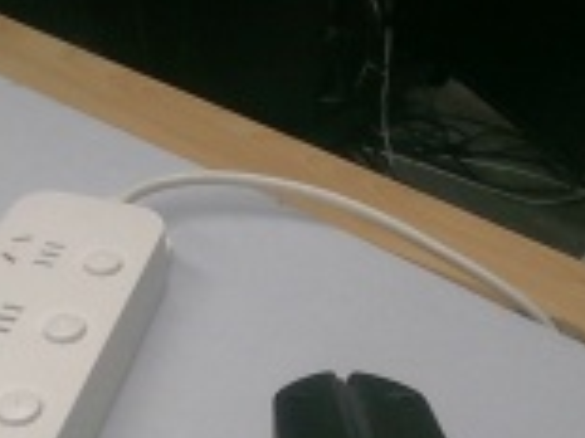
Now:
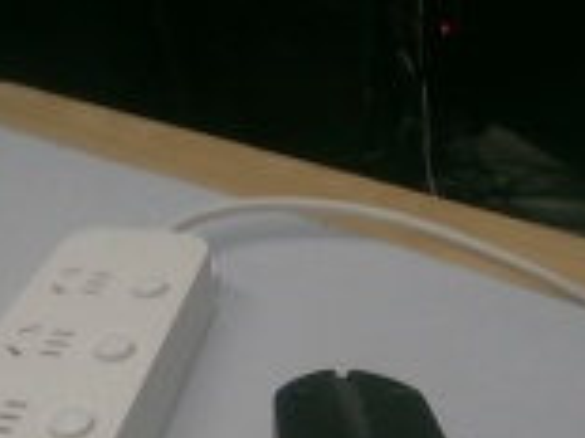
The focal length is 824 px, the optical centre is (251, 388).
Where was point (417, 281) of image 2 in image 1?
[367, 273]
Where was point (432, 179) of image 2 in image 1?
[387, 130]
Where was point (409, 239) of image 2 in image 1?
[363, 227]
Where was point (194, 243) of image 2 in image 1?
[150, 218]
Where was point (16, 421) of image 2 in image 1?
out of view
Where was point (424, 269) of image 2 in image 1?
[375, 261]
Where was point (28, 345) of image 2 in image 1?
out of view
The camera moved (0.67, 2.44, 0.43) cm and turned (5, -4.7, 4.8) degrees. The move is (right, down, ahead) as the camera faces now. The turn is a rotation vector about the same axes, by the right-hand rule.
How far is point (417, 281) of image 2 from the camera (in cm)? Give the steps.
In image 1: (367, 273)
Lens distortion: small
With the camera's turn undone = (367, 273) rotated by (-5, 4.7, -4.8) degrees = (428, 332)
Shift in y = 332 - 281 = 51 px
Pixels from centre = 332 - 388 = -56 px
Depth = (focal length × move down - pixels from centre × move ahead) / shift = (824 × 2.44 - (-56) × 0.43) / 51 = (2010.56 - (-24.08)) / 51 = 2034.64 / 51 = 39.9 cm
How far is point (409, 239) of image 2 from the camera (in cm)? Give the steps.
In image 1: (363, 227)
Lens distortion: small
With the camera's turn undone = (363, 227) rotated by (-5, 4.7, -4.8) degrees = (420, 287)
Shift in y = 287 - 239 = 48 px
Pixels from centre = 287 - 388 = -101 px
Depth = (focal length × move down - pixels from centre × move ahead) / shift = (824 × 2.44 - (-101) × 0.43) / 48 = (2010.56 - (-43.43)) / 48 = 2053.99 / 48 = 42.8 cm
